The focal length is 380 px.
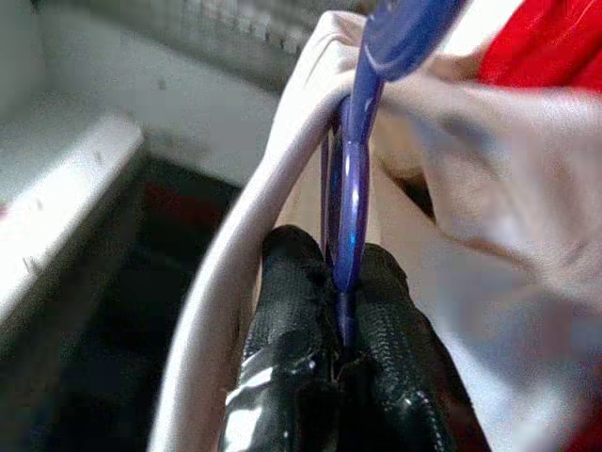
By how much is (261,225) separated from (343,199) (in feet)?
0.076

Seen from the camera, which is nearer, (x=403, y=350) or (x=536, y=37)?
(x=403, y=350)

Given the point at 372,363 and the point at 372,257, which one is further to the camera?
the point at 372,257

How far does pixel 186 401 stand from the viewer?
81 mm

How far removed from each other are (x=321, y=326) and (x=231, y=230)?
3.2cm

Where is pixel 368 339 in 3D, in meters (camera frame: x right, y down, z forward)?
(0.011, 0.019, 0.063)

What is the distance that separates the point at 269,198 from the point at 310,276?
0.85 inches

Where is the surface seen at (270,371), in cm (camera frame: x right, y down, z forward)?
(-0.4, 2.1, 5.5)

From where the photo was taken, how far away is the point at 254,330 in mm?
62

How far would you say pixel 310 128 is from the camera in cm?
8.3

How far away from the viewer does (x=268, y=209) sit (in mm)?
84

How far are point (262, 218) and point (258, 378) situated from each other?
0.037 m

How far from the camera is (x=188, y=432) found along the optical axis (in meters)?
0.081

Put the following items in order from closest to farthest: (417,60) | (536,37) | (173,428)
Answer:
(417,60) < (173,428) < (536,37)

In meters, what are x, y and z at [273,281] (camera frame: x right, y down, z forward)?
(-0.005, 0.011, 0.071)

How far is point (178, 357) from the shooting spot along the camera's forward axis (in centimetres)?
8.2

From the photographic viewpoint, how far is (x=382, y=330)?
0.062 m

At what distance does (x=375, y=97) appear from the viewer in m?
0.064

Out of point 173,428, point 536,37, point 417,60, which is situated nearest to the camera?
point 417,60

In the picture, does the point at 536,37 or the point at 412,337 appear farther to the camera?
the point at 536,37

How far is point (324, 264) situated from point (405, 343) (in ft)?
0.078

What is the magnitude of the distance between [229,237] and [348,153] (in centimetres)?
3.2

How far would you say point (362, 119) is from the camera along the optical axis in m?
0.067
